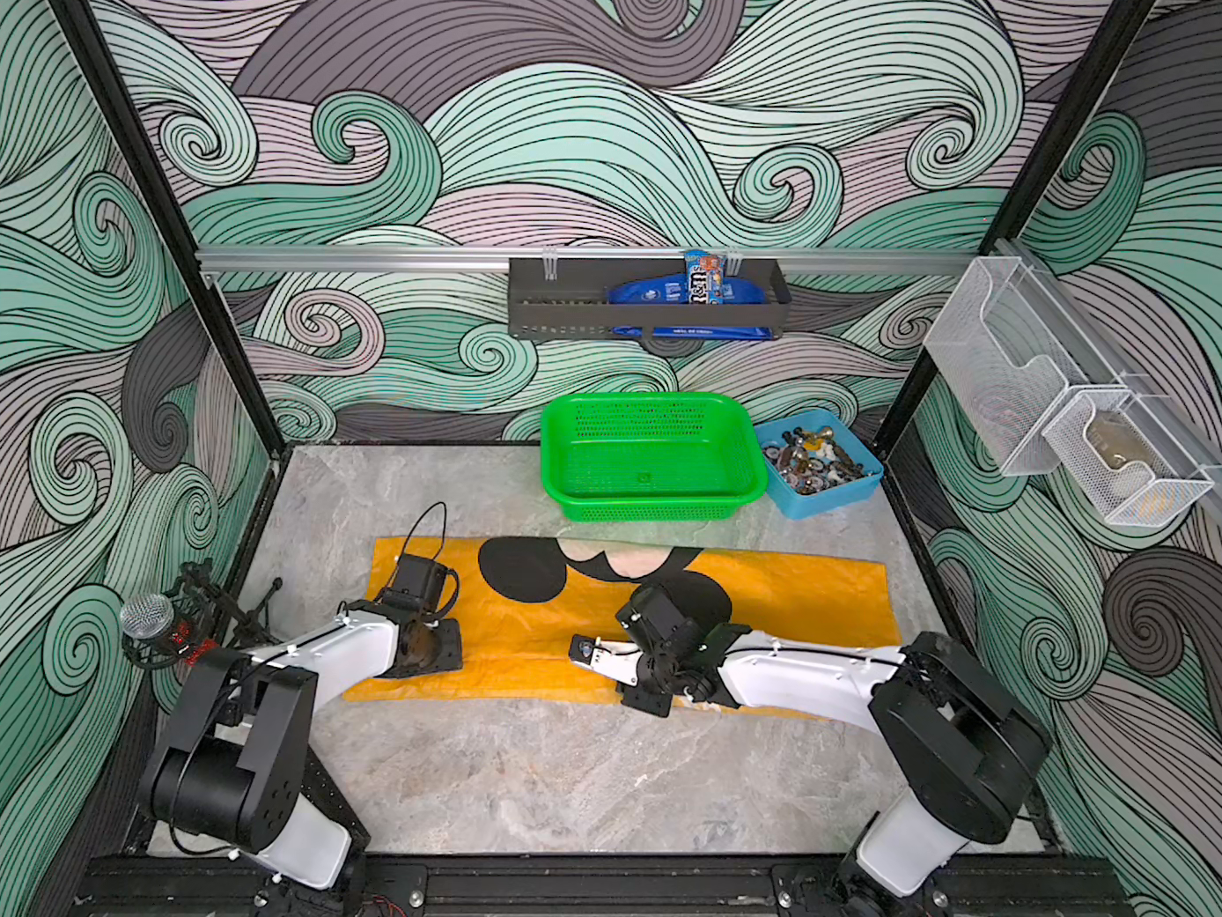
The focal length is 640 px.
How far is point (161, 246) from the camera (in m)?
0.931
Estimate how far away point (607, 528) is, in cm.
111.1
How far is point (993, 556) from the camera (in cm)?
98.2
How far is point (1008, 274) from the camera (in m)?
0.895
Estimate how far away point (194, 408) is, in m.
1.006
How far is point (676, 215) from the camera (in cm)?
94.1
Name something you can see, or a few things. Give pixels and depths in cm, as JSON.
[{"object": "blue bin of small parts", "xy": [815, 462], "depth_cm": 119.9}, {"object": "blue snack packet", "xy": [705, 279], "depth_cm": 91.5}]
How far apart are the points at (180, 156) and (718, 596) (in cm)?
100.8
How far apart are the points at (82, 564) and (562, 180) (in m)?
0.791
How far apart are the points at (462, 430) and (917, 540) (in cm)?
86.8
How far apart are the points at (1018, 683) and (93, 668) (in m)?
1.246
